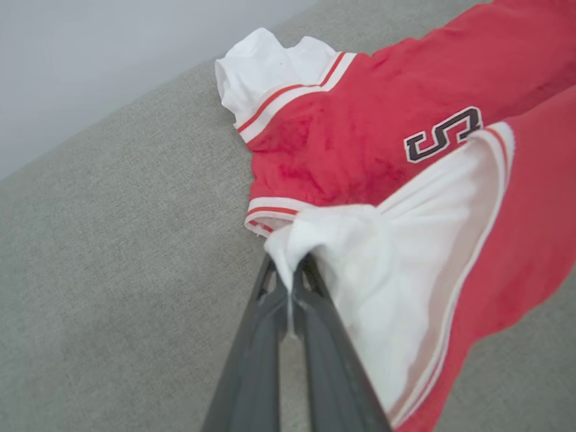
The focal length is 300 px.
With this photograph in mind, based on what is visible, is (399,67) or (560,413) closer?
(560,413)

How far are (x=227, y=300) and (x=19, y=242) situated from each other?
23.1 cm

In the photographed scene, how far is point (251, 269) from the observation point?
0.22 m

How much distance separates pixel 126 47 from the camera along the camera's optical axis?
1.184 ft

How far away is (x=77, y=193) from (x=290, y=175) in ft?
0.71

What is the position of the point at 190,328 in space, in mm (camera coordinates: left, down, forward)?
(71, 82, 218)

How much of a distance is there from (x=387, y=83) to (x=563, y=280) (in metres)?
0.19

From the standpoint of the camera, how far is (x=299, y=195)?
0.718 ft

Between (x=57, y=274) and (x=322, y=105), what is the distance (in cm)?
27.3

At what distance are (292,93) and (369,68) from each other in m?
0.07

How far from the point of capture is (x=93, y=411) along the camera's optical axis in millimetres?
211

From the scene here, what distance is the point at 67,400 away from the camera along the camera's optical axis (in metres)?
0.22

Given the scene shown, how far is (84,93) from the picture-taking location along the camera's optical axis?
14.96 inches

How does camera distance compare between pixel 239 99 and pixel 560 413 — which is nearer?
pixel 560 413

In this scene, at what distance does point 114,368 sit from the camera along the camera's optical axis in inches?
8.62

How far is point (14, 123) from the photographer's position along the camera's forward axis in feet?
1.20

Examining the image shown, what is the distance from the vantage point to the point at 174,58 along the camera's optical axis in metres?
0.40

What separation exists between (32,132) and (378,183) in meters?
0.46

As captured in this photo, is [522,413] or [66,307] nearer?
[522,413]

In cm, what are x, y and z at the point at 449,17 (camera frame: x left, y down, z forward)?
(-15.7, -19.2, 27.1)

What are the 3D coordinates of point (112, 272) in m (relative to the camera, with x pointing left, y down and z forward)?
(0.147, 0.047, 0.248)
